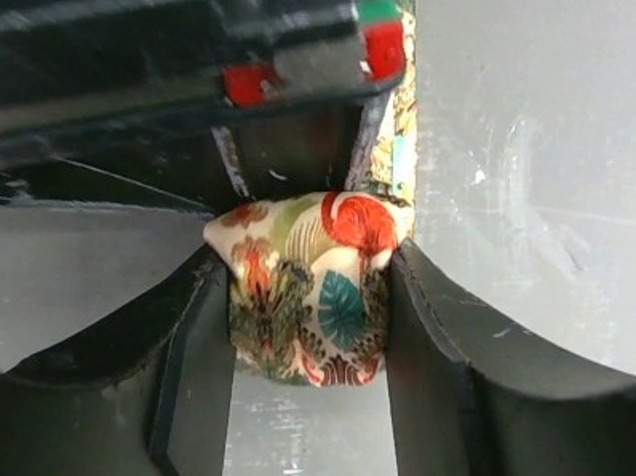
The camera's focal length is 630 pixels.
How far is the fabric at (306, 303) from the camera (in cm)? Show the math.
Physical size ≈ 3.7 cm
Opposite edges: (306, 197), (306, 384)
Size in pixels = 384 − 197 = 187 px
Depth = focal length × physical size ÷ size in pixels = 630 × 3.7 ÷ 187 = 12.5 cm
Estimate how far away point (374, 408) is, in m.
0.171
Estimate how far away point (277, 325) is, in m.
0.123
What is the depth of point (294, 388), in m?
0.168
